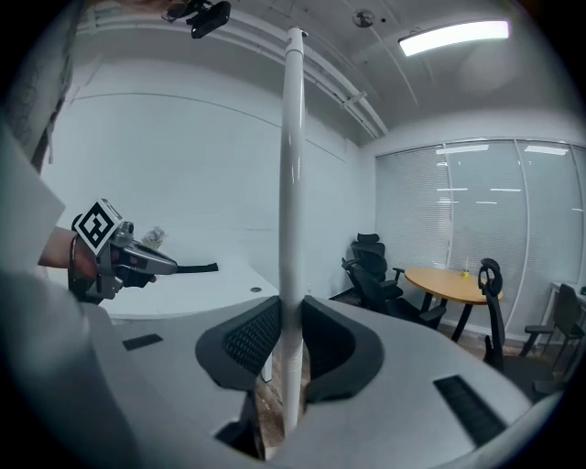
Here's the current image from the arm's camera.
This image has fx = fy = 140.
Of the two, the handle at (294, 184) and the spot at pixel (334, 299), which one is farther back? the spot at pixel (334, 299)
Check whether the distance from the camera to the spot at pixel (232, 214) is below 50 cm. no
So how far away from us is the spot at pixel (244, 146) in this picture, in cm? 107.1 cm
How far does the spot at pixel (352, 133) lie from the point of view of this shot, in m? 2.066 m
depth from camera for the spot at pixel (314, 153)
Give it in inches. 61.1 in
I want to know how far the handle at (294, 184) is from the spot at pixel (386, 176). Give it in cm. 241.7 cm
